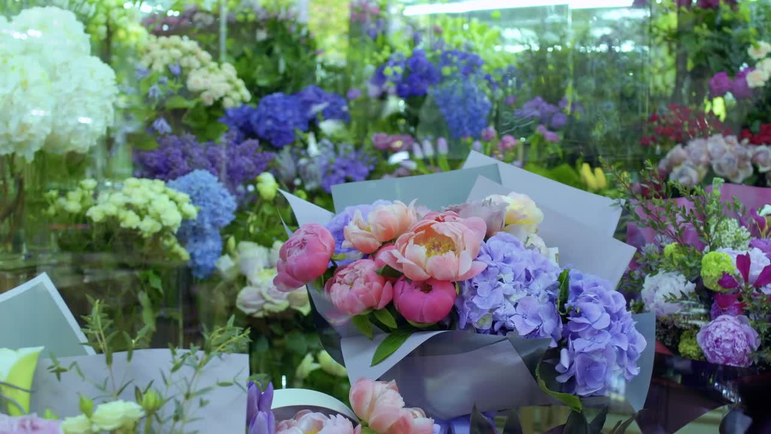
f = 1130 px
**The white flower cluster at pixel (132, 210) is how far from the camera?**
2.10 metres

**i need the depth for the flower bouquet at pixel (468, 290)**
1.16 metres

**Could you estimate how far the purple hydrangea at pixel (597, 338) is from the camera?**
1.14 metres

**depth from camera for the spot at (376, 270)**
1.16 metres

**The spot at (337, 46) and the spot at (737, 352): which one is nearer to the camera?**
the spot at (737, 352)

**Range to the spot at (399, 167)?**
2.89 metres

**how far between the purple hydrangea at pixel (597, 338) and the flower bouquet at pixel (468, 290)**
0.14 metres

